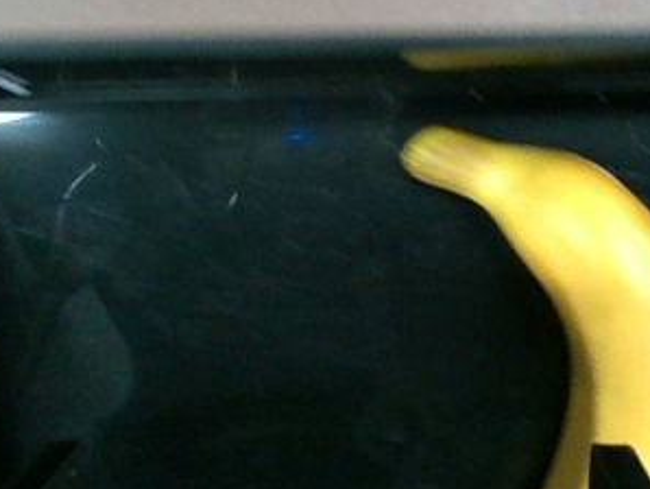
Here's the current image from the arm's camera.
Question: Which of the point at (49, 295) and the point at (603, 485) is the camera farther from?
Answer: The point at (49, 295).

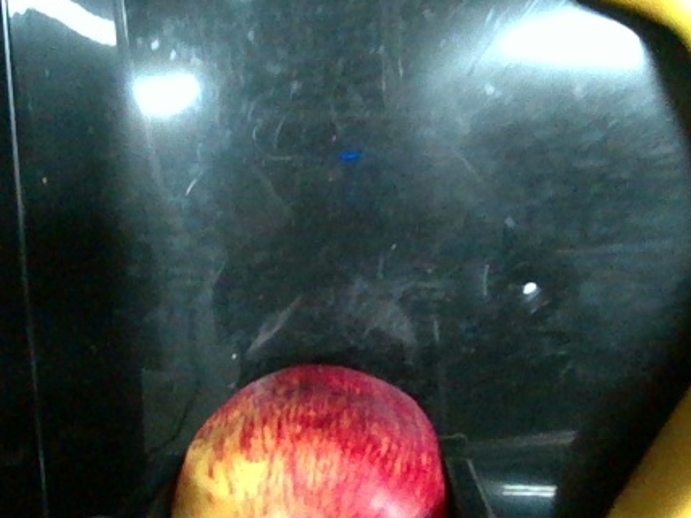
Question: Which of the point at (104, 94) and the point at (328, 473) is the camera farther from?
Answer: The point at (104, 94).

